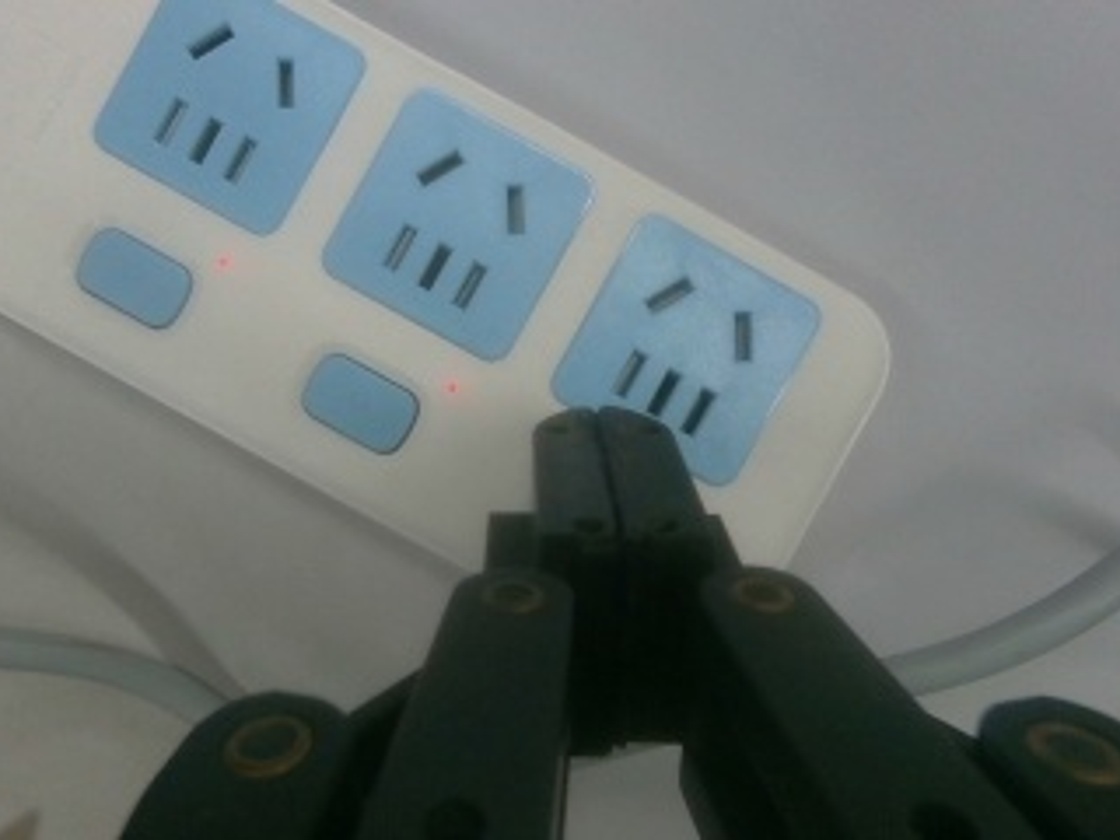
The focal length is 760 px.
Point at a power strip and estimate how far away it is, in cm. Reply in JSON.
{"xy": [274, 218], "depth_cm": 12.2}
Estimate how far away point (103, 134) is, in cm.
12.1
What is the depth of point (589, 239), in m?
0.123
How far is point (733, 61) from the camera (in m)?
0.151
